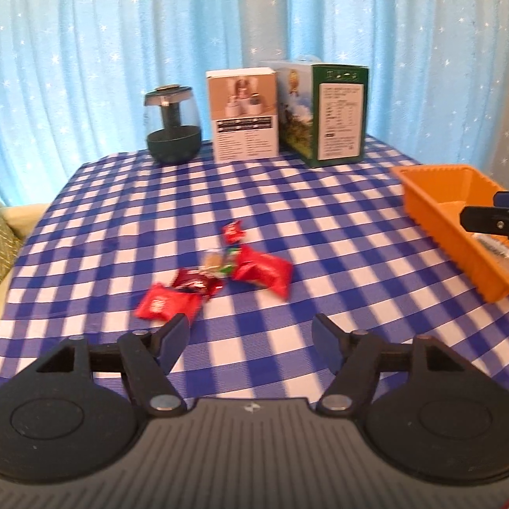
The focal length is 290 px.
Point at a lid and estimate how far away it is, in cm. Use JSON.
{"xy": [166, 94], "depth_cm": 51.4}
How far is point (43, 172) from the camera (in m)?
0.926
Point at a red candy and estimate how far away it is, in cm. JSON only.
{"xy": [262, 269], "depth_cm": 29.3}
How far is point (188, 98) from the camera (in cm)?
54.3
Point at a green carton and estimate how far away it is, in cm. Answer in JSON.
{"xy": [323, 100], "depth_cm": 45.8}
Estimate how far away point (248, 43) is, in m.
0.606
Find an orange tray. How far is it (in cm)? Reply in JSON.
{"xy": [436, 191], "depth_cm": 41.9}
